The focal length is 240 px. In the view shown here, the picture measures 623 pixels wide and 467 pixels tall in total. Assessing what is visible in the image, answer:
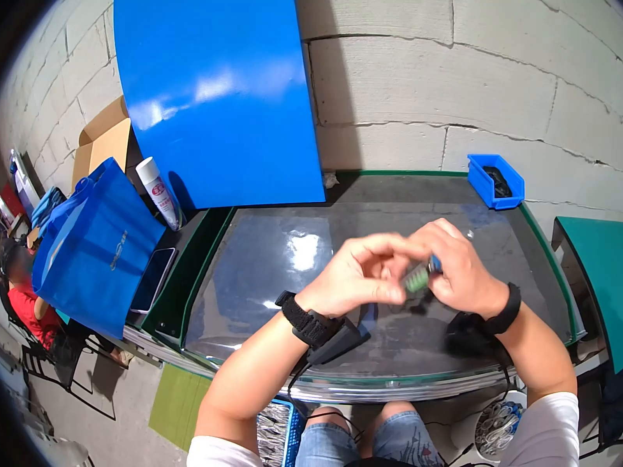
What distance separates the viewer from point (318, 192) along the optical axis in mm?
479

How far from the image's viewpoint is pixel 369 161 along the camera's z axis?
21.98 inches

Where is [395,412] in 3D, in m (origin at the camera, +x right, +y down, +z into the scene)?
(0.219, 0.500, 0.497)

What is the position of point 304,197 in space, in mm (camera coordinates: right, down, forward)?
(-16, -74, 494)

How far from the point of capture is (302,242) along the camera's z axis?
0.442 metres

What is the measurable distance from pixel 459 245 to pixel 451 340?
0.136m

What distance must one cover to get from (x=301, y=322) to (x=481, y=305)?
0.642ft

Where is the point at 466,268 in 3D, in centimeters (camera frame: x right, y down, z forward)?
(15.6, 3.6, 20.4)

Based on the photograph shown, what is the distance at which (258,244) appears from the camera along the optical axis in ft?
1.505

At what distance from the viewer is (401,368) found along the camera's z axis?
256mm

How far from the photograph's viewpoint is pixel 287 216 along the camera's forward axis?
509 mm

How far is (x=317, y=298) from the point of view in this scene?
23.4cm

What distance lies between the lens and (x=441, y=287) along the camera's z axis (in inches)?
8.90

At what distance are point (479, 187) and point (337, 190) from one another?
1.108 ft

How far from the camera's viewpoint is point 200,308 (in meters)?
0.377
